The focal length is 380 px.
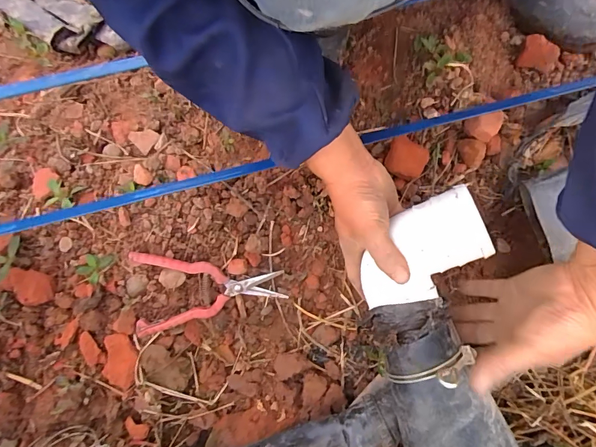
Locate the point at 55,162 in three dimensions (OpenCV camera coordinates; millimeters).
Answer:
(-308, -78, 505)

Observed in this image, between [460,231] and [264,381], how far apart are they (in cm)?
31.8

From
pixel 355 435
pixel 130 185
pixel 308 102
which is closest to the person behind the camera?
pixel 308 102

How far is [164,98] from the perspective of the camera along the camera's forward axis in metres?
0.544

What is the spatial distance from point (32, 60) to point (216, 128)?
1.069 ft

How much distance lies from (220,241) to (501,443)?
0.369 metres

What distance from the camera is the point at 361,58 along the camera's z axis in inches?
20.76

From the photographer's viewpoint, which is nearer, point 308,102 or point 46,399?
point 308,102

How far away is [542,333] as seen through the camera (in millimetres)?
282

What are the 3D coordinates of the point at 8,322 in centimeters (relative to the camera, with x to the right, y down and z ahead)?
(-35.5, 12.2, 49.0)

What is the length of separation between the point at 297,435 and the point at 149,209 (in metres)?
0.311

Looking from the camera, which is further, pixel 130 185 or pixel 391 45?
pixel 391 45

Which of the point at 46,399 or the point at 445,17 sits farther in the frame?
the point at 445,17

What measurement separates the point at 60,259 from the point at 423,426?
18.08 inches

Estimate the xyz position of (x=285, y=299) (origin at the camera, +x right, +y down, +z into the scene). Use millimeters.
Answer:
(-15, 97, 487)

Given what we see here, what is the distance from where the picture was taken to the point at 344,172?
13.81 inches

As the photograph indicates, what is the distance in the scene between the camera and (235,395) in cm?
48.9

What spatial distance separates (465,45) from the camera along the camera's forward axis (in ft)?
1.699

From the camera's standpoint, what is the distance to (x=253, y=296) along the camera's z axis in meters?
0.493

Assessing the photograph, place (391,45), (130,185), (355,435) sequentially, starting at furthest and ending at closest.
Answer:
(391,45) > (130,185) > (355,435)

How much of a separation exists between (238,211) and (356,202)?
181 millimetres

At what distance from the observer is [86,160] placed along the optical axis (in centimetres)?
50.8

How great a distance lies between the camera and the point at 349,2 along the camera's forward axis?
0.196 metres
